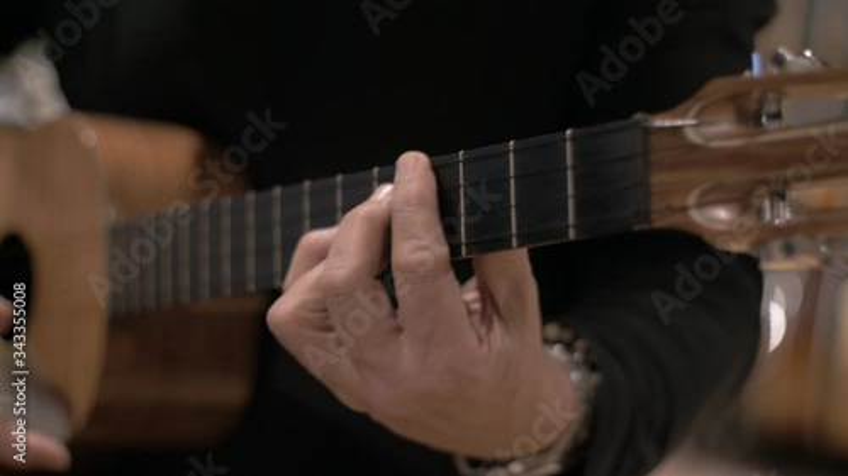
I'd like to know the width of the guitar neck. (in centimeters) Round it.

6

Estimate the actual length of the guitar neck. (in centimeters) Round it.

29

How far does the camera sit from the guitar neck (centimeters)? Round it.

92

